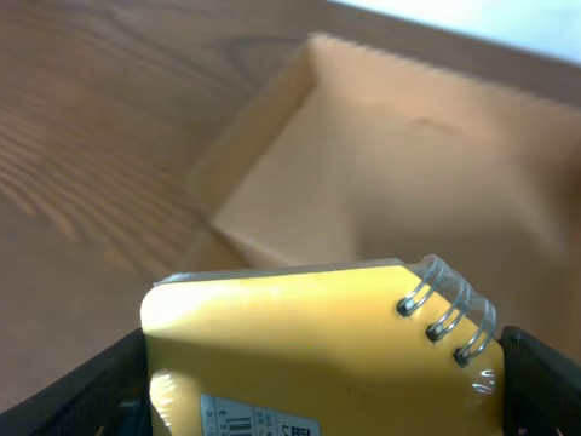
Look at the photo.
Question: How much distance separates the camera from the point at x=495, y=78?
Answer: 35 centimeters

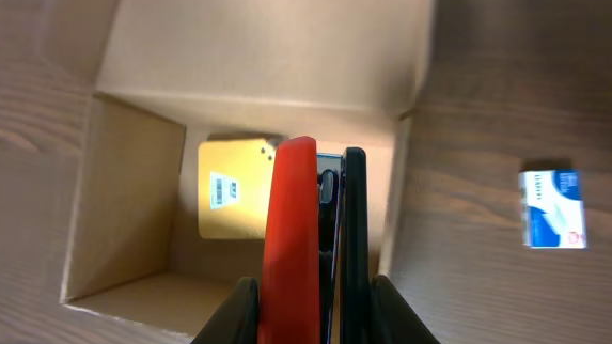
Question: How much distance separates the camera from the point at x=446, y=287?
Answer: 25 centimeters

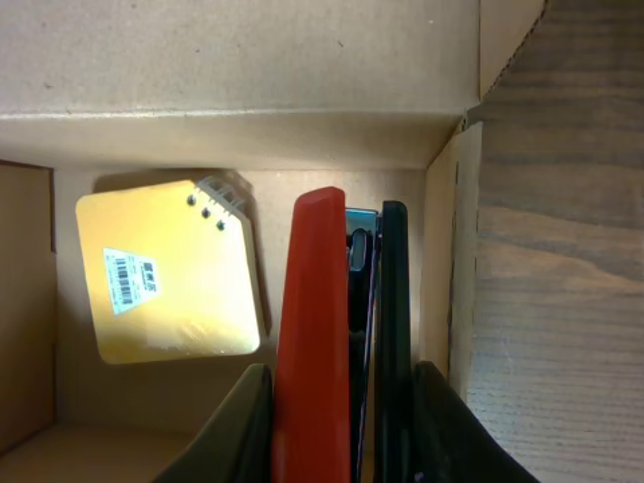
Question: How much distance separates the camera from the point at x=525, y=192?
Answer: 18 centimeters

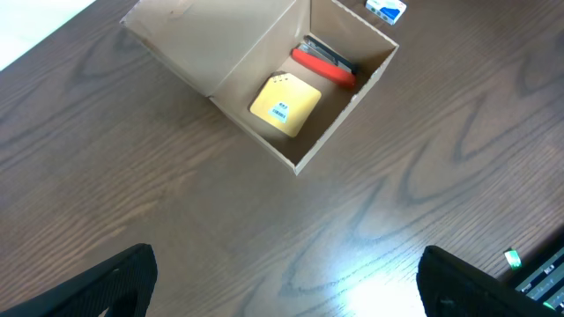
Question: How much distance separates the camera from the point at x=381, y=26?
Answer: 44 centimeters

